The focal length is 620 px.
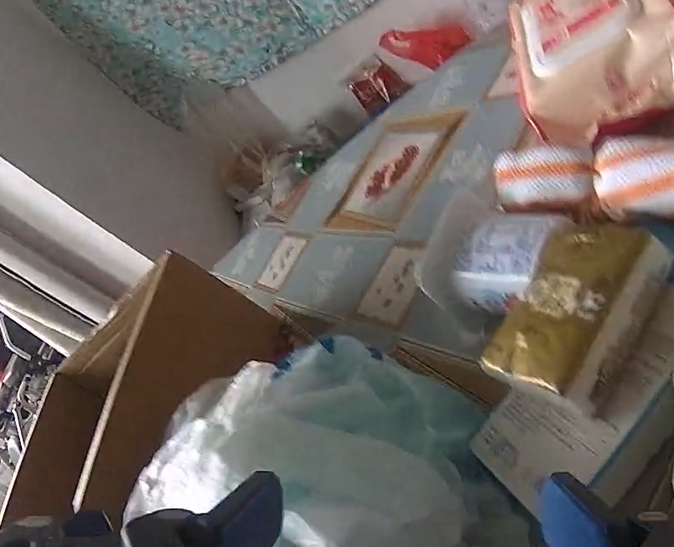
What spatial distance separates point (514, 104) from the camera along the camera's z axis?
0.461 metres

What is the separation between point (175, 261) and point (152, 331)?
68 mm

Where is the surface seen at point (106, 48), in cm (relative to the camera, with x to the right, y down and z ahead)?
(-81.1, -79.1, 198.2)

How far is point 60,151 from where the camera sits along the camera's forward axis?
1.755 m

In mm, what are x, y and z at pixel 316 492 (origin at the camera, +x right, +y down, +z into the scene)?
(-9, 83, 229)

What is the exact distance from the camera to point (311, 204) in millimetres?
664

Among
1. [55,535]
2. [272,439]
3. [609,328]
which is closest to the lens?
[55,535]

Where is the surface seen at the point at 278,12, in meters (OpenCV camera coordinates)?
(-0.198, -0.823, 1.858)

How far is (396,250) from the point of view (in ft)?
1.537

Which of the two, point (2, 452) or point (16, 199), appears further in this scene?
point (2, 452)

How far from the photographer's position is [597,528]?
0.091 m

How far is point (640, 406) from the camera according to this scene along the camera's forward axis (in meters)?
0.212

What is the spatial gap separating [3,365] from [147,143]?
1.009 meters

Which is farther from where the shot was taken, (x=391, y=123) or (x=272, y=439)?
(x=391, y=123)

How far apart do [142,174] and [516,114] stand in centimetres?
170.7

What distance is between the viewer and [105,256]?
1.803m

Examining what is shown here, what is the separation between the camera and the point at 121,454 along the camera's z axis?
15.12 inches

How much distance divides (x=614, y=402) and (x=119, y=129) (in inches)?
79.82

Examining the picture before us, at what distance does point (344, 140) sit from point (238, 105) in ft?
1.275

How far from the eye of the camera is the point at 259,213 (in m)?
2.028

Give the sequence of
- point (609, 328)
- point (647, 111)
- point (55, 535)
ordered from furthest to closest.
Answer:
point (647, 111) → point (609, 328) → point (55, 535)

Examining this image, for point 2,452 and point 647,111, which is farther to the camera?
point 2,452

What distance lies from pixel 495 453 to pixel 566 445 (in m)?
0.037
